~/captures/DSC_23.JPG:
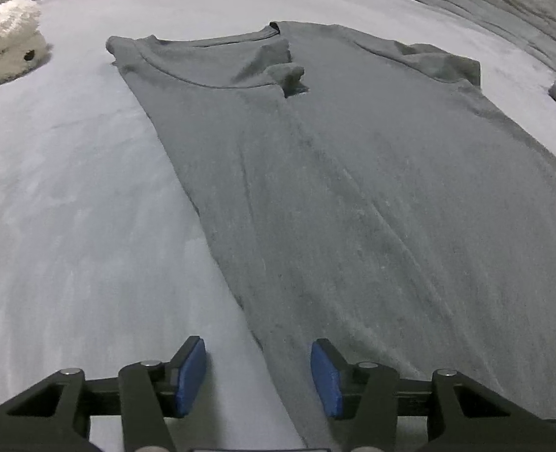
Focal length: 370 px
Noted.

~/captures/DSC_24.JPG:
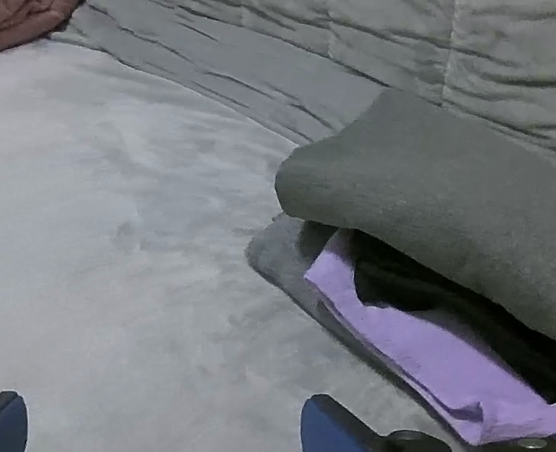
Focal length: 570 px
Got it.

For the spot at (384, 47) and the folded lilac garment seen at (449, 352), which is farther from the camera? The spot at (384, 47)
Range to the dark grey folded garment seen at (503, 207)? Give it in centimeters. 30.3 centimeters
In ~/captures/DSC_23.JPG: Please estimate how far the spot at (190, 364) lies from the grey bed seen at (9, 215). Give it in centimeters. 19.3 centimeters
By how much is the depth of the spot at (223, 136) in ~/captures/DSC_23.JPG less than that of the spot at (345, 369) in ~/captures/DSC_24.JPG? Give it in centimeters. 5.9 centimeters
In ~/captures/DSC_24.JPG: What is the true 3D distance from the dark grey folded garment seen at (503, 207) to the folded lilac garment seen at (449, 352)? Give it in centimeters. 8.5 centimeters
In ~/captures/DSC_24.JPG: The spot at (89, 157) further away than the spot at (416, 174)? Yes
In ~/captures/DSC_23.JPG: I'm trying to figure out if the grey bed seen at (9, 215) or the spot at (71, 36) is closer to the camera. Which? The grey bed seen at (9, 215)
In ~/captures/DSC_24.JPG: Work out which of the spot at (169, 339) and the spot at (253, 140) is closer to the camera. The spot at (169, 339)
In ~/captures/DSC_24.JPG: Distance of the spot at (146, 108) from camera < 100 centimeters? Yes
